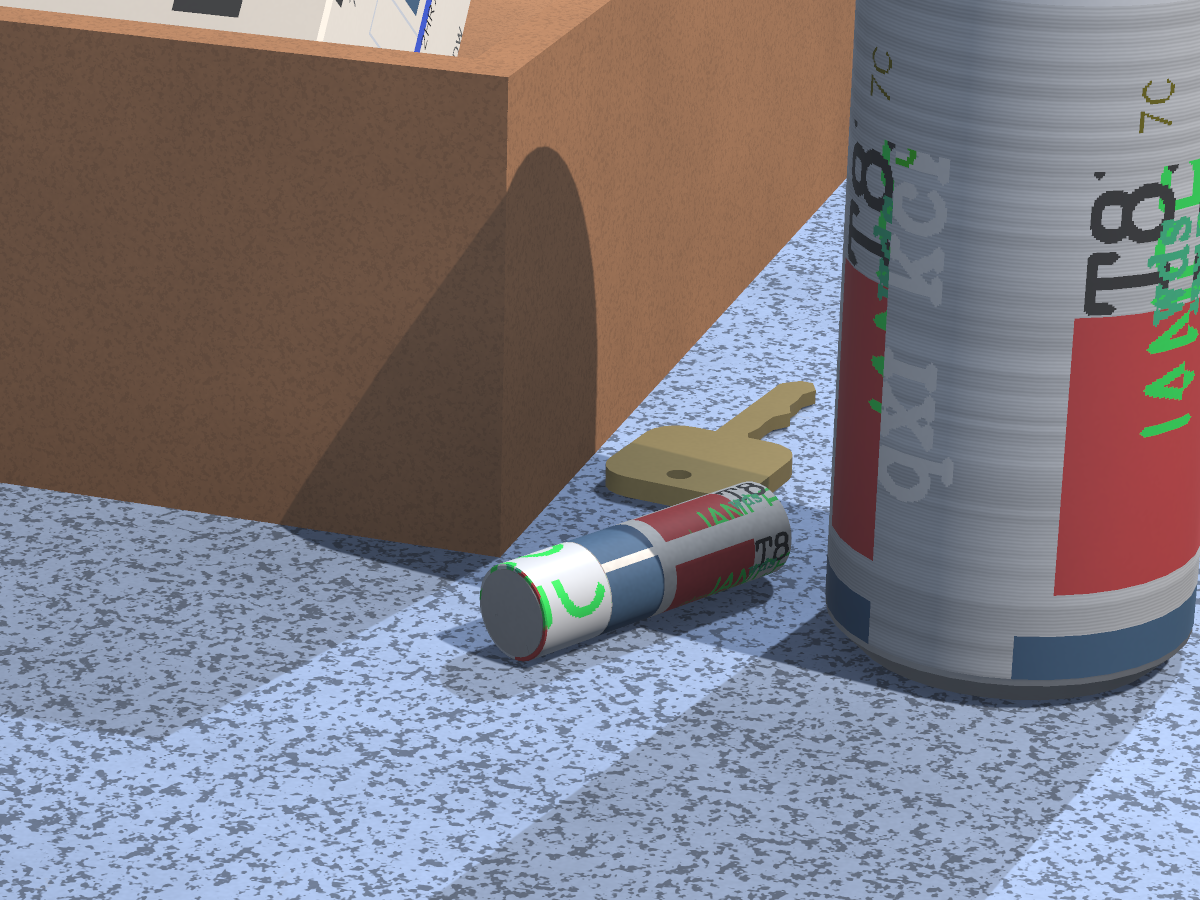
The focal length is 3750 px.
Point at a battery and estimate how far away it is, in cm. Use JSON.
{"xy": [634, 570], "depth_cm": 53.5}
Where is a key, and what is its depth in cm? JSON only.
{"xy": [710, 454], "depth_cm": 59.9}
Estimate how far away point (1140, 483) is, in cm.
51.1
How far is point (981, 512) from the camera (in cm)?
51.0
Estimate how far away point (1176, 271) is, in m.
0.502
